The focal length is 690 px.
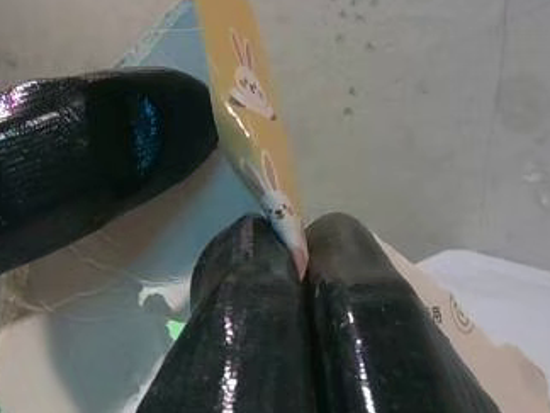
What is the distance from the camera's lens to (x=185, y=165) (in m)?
0.118

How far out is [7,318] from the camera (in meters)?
0.124

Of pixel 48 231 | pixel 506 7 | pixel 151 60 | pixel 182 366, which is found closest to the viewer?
pixel 182 366

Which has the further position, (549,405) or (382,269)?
(549,405)

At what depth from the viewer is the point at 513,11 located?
0.645 meters

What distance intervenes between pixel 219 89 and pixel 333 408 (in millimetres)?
47

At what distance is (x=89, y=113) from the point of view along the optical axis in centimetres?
10.9

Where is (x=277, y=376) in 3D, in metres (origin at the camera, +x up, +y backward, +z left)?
(-0.015, -0.062, 0.000)

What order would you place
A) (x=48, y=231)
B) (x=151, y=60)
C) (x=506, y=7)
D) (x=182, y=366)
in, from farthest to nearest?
(x=506, y=7), (x=151, y=60), (x=48, y=231), (x=182, y=366)

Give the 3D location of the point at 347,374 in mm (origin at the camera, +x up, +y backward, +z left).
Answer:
(-16, -64, -7)

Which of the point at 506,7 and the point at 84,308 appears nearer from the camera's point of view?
the point at 84,308

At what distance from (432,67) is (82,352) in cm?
64.3

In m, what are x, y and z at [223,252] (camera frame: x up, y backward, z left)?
(-0.005, -0.080, 0.006)

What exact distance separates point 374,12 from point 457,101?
0.133 m

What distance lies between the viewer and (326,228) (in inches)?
3.59

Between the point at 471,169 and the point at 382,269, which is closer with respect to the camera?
the point at 382,269

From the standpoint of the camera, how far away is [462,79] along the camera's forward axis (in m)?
0.692

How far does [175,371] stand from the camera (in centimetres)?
6.3

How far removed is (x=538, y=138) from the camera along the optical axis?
0.655 metres

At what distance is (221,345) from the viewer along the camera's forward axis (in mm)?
64

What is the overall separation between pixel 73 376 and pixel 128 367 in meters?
0.010
